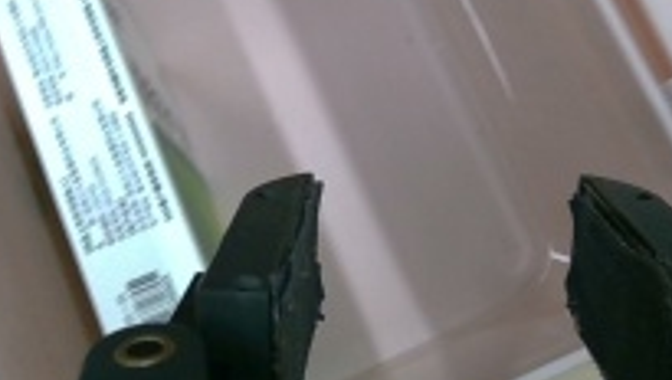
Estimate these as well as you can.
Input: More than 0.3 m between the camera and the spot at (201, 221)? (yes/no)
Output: no
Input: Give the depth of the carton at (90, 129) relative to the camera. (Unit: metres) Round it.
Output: 0.18 m
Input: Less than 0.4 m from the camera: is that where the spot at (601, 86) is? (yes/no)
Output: yes
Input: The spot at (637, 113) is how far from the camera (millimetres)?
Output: 153 mm
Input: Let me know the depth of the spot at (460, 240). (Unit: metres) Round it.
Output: 0.27 m
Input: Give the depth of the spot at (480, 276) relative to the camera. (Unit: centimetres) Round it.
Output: 27 cm
